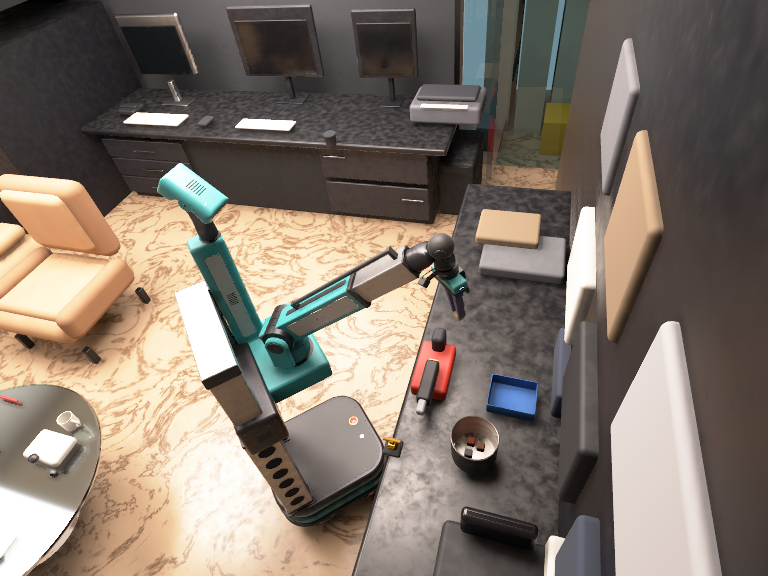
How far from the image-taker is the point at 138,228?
13.961 ft

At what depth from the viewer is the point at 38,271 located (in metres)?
3.230

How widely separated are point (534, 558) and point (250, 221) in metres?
3.559

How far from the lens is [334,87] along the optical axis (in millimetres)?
4178

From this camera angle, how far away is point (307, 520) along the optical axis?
221.1cm

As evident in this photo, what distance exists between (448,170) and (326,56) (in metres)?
1.508

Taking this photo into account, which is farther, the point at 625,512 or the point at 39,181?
the point at 39,181

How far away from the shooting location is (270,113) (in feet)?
12.842

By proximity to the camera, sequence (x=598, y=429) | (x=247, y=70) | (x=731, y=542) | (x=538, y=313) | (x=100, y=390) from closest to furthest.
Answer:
(x=731, y=542)
(x=598, y=429)
(x=538, y=313)
(x=100, y=390)
(x=247, y=70)

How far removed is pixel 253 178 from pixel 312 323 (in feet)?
9.349

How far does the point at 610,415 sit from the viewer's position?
92.3 cm

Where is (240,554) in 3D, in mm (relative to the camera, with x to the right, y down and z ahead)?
(-692, 1285, 2260)

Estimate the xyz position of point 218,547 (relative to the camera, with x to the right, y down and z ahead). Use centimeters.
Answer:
(-81.0, 126.9, 229.2)

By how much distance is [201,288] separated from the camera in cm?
161.6

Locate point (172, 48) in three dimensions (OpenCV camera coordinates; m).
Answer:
(-1.759, -1.992, 3.898)

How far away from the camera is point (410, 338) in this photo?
3067mm

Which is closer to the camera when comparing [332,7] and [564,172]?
[564,172]

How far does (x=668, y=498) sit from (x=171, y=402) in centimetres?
293.5

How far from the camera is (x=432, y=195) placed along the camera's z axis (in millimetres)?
3648

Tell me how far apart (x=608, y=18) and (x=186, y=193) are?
178.7 centimetres

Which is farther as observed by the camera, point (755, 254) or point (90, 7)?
point (90, 7)

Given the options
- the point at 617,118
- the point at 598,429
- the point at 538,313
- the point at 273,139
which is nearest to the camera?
the point at 598,429

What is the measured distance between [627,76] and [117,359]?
332.1cm
